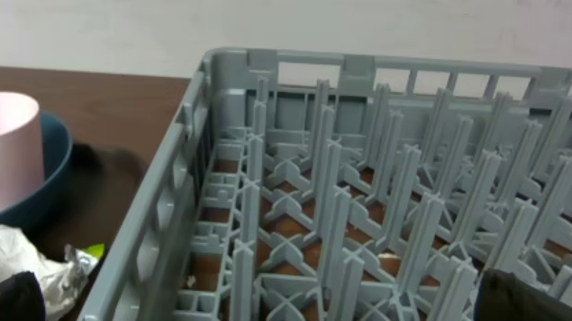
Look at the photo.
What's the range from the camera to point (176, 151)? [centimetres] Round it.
27 centimeters
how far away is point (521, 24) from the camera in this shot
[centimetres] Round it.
55 centimeters
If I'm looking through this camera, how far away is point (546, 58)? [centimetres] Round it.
57 centimeters
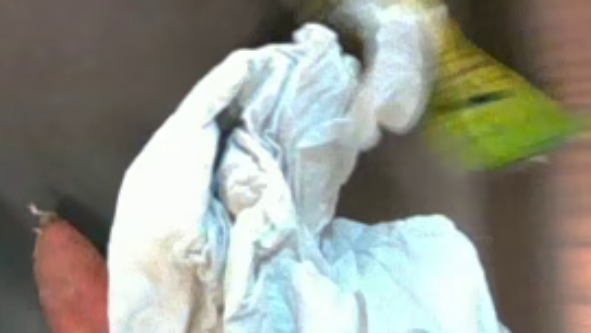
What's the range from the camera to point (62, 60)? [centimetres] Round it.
16 centimeters
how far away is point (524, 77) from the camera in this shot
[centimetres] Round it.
18 centimeters
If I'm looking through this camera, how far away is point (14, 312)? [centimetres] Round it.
16 centimeters
